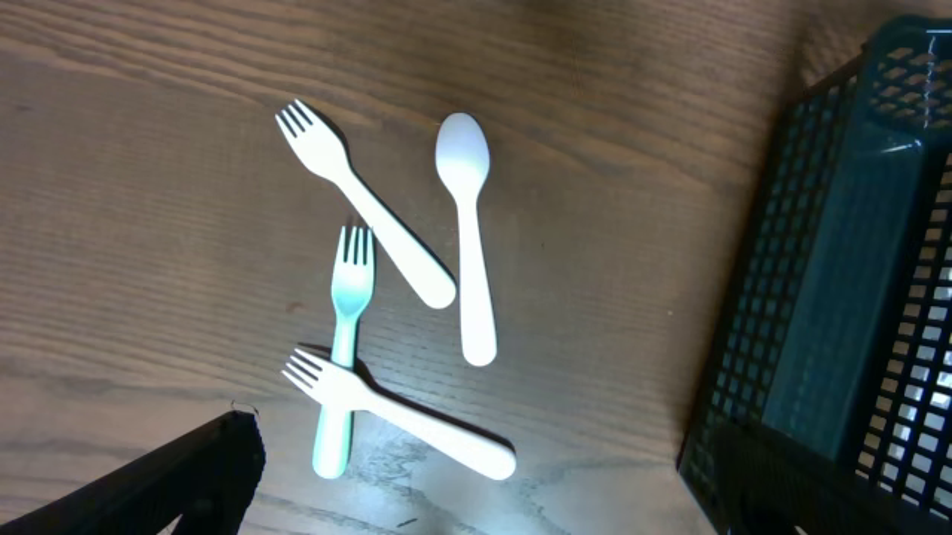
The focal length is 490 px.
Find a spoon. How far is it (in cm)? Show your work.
Position in the image: (461, 140)
Endpoints: (460, 113), (470, 362)
Size in pixels = √((470 - 460)² + (362 - 113)²) = 249 px
True size ≈ 15.9 cm
Distance = focal length × true size / size in pixels = 490 × 15.9 / 249 = 31.3 cm
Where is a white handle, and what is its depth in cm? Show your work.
Position in the image: (427, 277)
Endpoints: (349, 178), (449, 304)
Size in pixels = √((449 - 349)² + (304 - 178)²) = 161 px
True size ≈ 10.1 cm
Distance = focal length × true size / size in pixels = 490 × 10.1 / 161 = 30.7 cm
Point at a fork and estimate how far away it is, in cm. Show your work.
Position in the image: (325, 379)
Endpoints: (287, 365), (513, 473)
Size in pixels = √((513 - 287)² + (473 - 365)²) = 250 px
True size ≈ 16.1 cm
Distance = focal length × true size / size in pixels = 490 × 16.1 / 250 = 31.6 cm
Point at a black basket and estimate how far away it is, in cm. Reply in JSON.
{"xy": [827, 369], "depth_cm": 31.9}
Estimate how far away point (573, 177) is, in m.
0.31
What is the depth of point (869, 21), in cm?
31.7
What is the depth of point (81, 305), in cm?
30.3
